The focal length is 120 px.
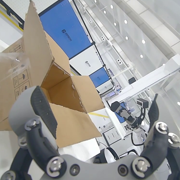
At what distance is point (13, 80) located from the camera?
33.5 cm

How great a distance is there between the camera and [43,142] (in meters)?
0.07

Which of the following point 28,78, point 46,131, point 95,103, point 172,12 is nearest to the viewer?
point 46,131

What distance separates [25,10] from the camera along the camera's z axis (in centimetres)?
215.6

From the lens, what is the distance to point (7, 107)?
12.34 inches

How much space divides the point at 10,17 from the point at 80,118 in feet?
8.66

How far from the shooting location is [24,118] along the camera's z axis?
86mm

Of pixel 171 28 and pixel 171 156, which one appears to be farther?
pixel 171 28

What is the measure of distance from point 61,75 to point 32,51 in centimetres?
30.1

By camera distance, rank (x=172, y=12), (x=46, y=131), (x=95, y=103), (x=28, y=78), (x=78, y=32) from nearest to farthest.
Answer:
(x=46, y=131), (x=28, y=78), (x=95, y=103), (x=78, y=32), (x=172, y=12)

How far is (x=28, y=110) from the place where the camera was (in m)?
0.09

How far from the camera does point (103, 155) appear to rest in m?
1.97

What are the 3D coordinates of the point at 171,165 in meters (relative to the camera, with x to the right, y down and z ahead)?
(0.056, 0.052, 0.072)

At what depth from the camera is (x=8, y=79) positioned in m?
0.34

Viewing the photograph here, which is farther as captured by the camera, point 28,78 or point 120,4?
point 120,4

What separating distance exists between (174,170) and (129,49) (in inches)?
303.49

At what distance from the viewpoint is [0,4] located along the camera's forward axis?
6.426 feet

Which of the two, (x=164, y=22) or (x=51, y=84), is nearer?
(x=51, y=84)

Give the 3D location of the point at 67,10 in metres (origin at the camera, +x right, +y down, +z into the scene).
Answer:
(-0.483, -1.687, 2.395)

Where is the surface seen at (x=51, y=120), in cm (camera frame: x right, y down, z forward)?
(-3.5, 2.8, 10.6)

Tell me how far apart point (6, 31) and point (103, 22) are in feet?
22.67

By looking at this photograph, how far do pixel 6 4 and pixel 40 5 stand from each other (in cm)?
57.2

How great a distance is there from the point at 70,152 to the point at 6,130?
322 mm
